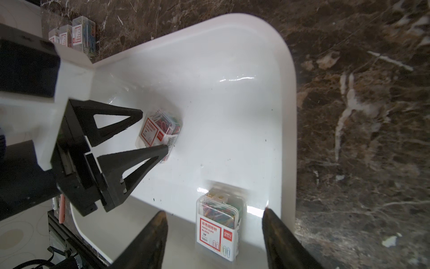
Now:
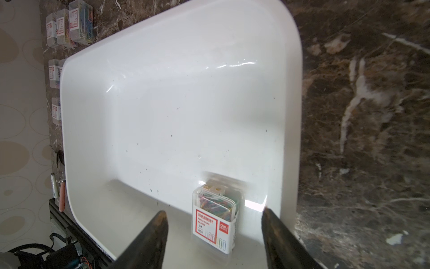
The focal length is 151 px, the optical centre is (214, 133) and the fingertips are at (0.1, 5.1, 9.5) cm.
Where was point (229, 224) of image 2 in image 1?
[232, 231]
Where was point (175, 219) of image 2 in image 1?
[178, 228]
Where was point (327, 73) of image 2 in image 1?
[320, 86]
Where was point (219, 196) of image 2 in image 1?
[222, 204]
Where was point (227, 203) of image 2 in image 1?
[230, 210]
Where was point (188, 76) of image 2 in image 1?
[189, 89]
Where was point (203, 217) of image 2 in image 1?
[207, 225]
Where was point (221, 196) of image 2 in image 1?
[224, 204]
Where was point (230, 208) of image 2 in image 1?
[233, 216]
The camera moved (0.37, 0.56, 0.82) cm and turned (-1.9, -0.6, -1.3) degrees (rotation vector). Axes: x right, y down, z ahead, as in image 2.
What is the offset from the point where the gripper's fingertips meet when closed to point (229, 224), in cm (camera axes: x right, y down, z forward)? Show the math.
Match in image 1: (232, 231)
Lens distortion: small
Corrected for the turn = (232, 231) rotated by (1.9, 0.6, 1.3) degrees = (231, 225)
Shift in x = 231 - 229 = 2 px, too small to triangulate
Estimated depth ≈ 15.1 cm
Right of the camera ≈ 1.5 cm
Down from the camera ≈ 8.5 cm
From the fingertips = (right, down, depth) - fingertips = (1.5, 8.5, 15.1) - (0.1, 5.1, 9.5) = (1.4, 3.4, 5.6) cm
Between the fingers? no
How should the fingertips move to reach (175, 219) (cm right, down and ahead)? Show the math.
Match in image 1: (178, 228)
Lens distortion: small
Corrected for the turn = (178, 228) rotated by (1.9, 0.6, 1.3) degrees = (178, 220)
Shift in x = 178 - 175 = 3 px, too small to triangulate
Estimated depth ≈ 22.0 cm
Right of the camera ≈ -5.8 cm
Down from the camera ≈ 11.7 cm
From the fingertips = (right, down, depth) - fingertips = (-5.8, 11.7, 22.0) - (0.1, 5.1, 9.5) = (-5.9, 6.6, 12.5) cm
Between the fingers? no
